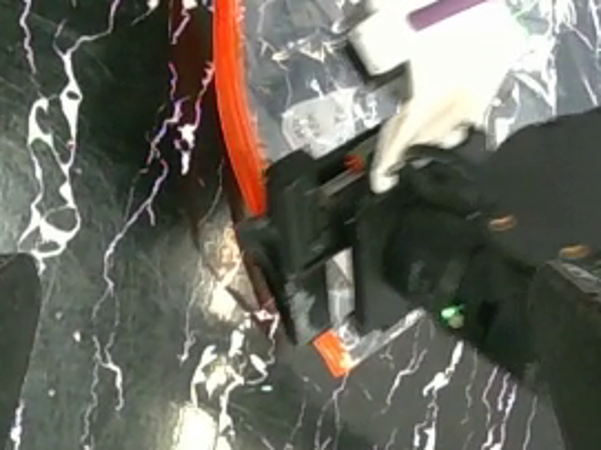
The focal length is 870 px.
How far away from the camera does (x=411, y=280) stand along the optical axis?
0.329m

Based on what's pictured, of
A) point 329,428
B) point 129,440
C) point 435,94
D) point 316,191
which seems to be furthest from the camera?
point 329,428

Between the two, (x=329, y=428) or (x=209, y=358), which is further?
(x=329, y=428)

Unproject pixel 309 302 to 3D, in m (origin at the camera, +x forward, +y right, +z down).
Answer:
(0.372, 0.004, 0.032)

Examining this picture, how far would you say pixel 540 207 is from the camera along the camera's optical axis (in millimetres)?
250

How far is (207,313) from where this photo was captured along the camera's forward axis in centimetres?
48.3

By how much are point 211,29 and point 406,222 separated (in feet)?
0.652

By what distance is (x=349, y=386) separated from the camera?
1.783 feet

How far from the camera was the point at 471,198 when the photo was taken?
0.878ft

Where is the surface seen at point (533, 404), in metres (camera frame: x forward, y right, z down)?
(0.641, 0.169, 0.130)

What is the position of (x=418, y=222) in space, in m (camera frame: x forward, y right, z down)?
(0.316, 0.043, -0.001)

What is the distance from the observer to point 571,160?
0.841ft

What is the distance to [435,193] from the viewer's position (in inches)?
11.81

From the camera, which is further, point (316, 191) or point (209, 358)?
point (209, 358)

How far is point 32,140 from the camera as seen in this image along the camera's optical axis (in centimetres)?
41.9

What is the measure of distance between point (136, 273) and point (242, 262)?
0.063 meters

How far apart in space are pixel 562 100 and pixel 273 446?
1.057 feet

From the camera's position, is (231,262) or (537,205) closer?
(537,205)

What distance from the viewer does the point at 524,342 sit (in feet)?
0.954

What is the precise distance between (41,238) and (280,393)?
0.173m

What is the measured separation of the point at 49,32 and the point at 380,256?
0.665 feet

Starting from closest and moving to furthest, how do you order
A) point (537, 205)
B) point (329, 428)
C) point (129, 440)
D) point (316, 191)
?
point (537, 205) → point (316, 191) → point (129, 440) → point (329, 428)

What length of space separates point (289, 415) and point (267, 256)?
15.3 centimetres
